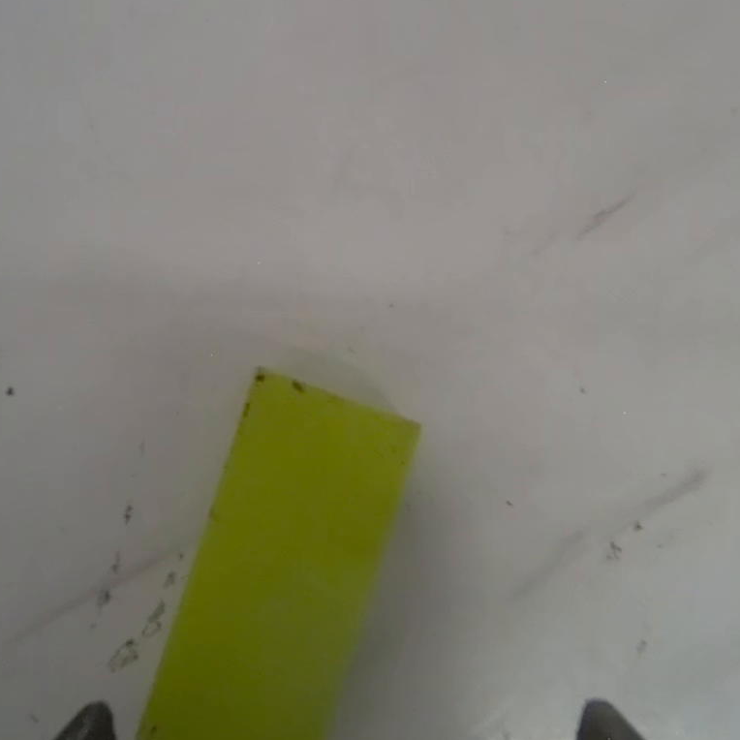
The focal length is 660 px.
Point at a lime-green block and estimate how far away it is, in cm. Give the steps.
Pixel: (310, 491)
Edges: (196, 554), (365, 610)
Size in the image = sqrt((365 - 196)**2 + (610 - 554)**2) = 178 px
True size ~ 2.9 cm
Depth = focal length * true size / size in the image = 660 * 2.9 / 178 = 10.8 cm
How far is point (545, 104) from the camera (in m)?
0.128
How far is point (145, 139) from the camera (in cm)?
12.1
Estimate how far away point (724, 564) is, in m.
0.127
